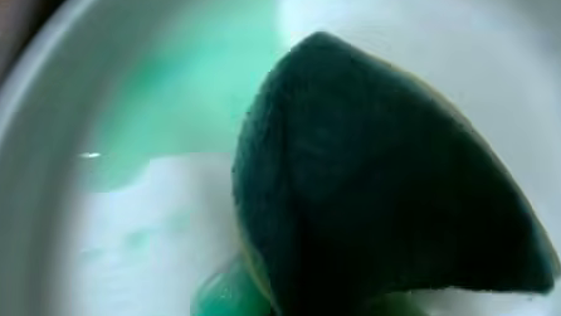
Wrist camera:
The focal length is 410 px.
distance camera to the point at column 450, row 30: 4.8 inches
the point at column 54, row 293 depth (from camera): 3.8 inches
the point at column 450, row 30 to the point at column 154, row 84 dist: 3.4 inches
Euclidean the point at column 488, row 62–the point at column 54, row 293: 5.5 inches
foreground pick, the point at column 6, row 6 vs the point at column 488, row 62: The point at column 6, row 6
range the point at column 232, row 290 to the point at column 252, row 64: 2.3 inches
